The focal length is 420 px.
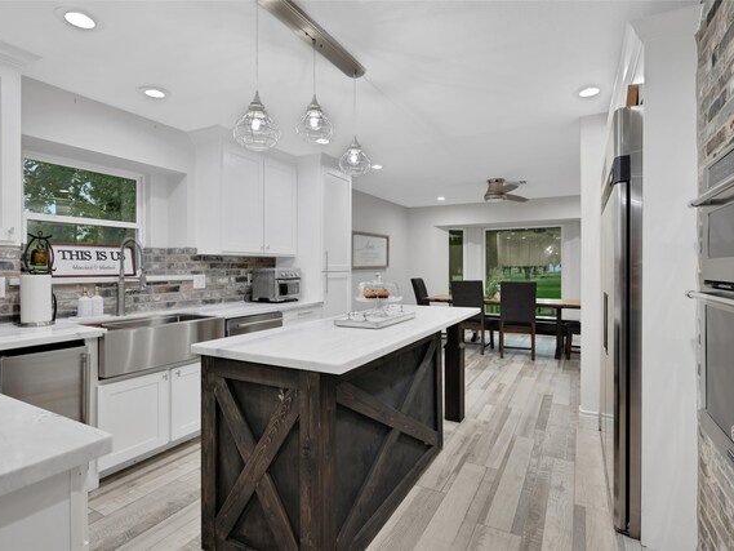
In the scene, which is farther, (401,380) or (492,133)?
(492,133)

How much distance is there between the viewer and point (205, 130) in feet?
11.8

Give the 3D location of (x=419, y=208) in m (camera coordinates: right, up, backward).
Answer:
(1.02, 1.29, -8.02)

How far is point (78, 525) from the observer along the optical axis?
0.78 m

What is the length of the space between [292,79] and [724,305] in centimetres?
247

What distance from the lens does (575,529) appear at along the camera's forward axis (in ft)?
6.49

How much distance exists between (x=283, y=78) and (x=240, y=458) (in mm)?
2180

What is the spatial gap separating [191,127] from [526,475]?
3599 mm

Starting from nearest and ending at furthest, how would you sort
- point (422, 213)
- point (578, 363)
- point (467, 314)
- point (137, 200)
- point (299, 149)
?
1. point (467, 314)
2. point (137, 200)
3. point (299, 149)
4. point (578, 363)
5. point (422, 213)

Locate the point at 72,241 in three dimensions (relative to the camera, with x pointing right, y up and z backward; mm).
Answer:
(-2147, 246, -3093)

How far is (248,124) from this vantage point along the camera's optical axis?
2.00 meters

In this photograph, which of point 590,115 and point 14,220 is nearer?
point 14,220

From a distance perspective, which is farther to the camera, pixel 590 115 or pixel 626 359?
pixel 590 115

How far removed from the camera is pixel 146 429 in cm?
268

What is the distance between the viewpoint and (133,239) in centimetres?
325

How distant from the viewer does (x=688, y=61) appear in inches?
67.9

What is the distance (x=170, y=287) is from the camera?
11.8 feet

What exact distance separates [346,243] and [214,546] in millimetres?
3469

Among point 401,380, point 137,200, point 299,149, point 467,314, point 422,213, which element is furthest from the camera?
point 422,213

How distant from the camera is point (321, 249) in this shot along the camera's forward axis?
4460mm

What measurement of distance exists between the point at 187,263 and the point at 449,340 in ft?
7.79

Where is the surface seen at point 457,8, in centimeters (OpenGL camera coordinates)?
(42, 123, -193)

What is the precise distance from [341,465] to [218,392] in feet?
1.98
